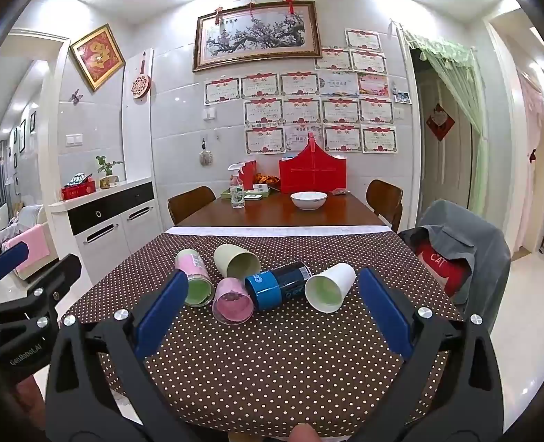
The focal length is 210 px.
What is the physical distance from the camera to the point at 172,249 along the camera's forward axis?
0.616 m

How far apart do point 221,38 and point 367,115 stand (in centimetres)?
126.7

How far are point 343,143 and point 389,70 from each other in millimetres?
721

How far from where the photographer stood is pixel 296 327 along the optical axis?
31.8 centimetres

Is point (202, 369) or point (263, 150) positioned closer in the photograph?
point (202, 369)

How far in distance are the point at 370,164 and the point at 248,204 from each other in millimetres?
927

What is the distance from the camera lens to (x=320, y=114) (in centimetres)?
130.7

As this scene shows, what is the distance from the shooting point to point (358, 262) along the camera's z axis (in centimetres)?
48.8

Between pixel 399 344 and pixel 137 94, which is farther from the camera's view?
pixel 137 94

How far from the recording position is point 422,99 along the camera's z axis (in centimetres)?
170.8

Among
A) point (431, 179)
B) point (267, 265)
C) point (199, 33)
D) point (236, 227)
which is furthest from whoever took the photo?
point (431, 179)

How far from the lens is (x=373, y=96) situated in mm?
1200

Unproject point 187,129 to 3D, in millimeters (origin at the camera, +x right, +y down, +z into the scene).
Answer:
(-663, -703, 1452)

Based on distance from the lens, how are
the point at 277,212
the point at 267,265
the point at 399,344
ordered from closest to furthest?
the point at 399,344
the point at 267,265
the point at 277,212

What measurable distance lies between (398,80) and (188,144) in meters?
1.699

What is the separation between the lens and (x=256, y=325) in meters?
0.329

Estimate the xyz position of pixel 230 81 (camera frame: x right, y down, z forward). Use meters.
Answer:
(-0.309, -1.015, 1.295)

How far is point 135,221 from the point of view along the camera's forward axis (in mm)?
1386

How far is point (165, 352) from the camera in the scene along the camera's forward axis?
0.838ft

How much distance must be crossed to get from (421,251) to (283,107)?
1.223m

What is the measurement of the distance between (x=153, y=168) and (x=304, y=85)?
1.387 meters

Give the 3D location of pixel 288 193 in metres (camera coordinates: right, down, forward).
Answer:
(0.102, -0.174, 1.330)

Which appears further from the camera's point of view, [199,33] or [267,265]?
[199,33]
